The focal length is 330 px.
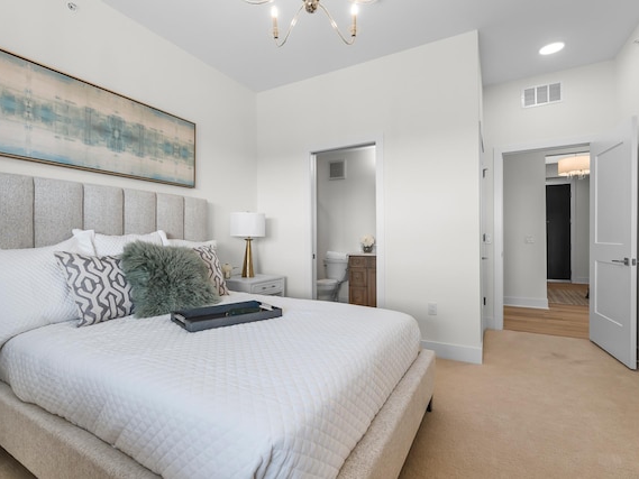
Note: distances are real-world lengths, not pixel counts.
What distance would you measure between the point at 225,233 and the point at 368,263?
6.50 feet

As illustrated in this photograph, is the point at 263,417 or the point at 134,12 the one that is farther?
the point at 134,12

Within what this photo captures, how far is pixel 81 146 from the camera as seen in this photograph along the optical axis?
7.14 ft

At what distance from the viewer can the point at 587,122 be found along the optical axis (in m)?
3.43

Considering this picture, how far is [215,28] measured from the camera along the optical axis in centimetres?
270

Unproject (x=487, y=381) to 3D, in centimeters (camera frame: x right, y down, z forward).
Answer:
(125, 106, 247)

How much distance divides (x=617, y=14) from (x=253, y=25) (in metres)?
2.89

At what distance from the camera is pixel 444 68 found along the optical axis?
291 cm

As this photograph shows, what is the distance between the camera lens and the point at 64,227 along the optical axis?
202 centimetres

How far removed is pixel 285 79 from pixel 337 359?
3314mm

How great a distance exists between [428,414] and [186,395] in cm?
164

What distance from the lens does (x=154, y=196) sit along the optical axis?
2.60m

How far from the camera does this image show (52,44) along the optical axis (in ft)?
6.76

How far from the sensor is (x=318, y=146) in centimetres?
356

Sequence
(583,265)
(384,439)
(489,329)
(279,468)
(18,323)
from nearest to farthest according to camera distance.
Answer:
(279,468) < (384,439) < (18,323) < (489,329) < (583,265)

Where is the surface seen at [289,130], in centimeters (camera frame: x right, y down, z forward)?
(-35, -125, 374)

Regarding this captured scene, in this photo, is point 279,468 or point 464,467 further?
point 464,467

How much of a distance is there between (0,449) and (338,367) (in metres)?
1.88

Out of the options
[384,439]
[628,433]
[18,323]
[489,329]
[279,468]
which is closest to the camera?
[279,468]

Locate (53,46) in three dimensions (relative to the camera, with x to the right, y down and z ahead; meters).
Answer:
(-1.72, -1.25, 2.06)

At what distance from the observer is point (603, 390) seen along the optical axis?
7.66 ft

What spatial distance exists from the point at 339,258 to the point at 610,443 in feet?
11.6

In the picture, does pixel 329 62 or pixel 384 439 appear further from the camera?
pixel 329 62
